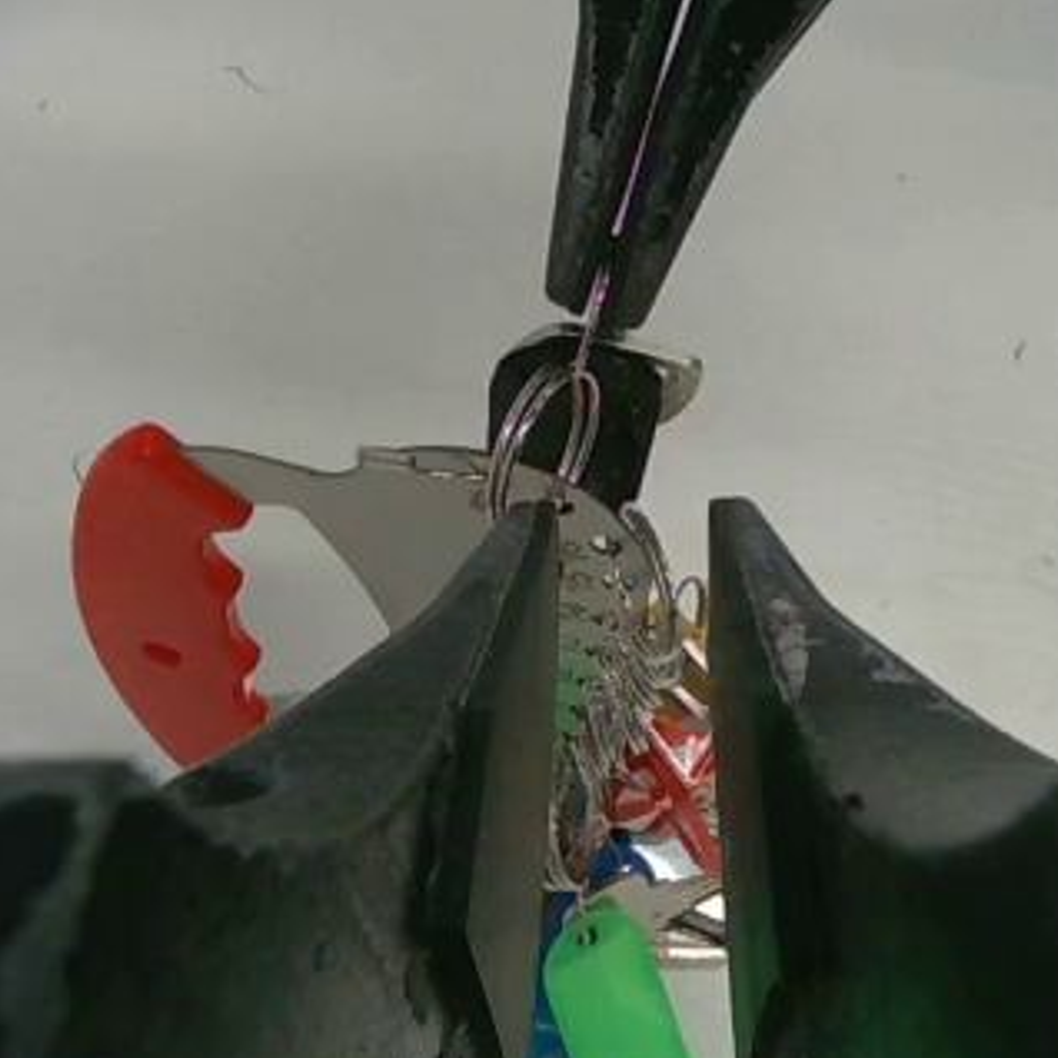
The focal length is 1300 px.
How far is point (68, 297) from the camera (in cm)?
34.1
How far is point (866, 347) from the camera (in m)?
0.356
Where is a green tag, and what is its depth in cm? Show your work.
Pixel: (620, 1046)
Endpoints: (562, 1040), (670, 1005)
Span in the image = sqrt((670 - 562)^2 + (1040 - 1005)^2) = 114 px
Physical span ≈ 2.1 cm
Depth = focal length * physical span / span in the image = 1300 * 2.1 / 114 = 23.9 cm
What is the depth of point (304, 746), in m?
0.081
